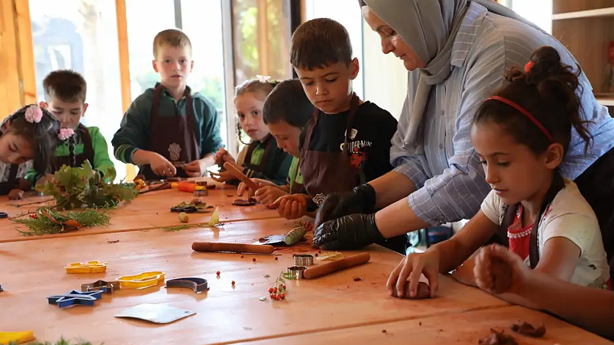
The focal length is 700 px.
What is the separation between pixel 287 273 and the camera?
1550mm

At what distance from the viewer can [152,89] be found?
430 cm

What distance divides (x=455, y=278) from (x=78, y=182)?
5.67ft

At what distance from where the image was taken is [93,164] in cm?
364

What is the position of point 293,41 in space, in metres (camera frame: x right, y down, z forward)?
(-0.05, -0.44, 2.39)

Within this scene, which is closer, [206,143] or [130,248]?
[130,248]

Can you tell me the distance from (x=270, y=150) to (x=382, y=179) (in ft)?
3.65

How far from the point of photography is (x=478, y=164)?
1759mm

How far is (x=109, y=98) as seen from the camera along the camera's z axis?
5803 mm

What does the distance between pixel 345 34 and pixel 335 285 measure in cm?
119

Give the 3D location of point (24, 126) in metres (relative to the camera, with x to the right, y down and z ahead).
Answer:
(-1.32, -0.21, 3.28)

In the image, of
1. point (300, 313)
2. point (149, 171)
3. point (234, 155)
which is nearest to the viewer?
point (300, 313)

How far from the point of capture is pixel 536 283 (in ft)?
3.97

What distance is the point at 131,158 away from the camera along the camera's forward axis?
4.01m

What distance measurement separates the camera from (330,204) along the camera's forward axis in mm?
2002

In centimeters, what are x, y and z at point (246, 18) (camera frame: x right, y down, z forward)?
(-49, -125, 568)

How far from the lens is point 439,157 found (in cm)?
209

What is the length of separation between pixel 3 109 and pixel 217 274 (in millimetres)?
4429

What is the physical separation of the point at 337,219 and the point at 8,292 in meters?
0.80

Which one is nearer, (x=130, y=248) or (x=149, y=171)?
(x=130, y=248)

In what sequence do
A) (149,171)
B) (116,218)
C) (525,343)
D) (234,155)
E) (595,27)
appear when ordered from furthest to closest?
(234,155) → (149,171) → (595,27) → (116,218) → (525,343)

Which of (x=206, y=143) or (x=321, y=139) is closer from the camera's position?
(x=321, y=139)

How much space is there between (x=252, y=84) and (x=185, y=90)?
1.16 m
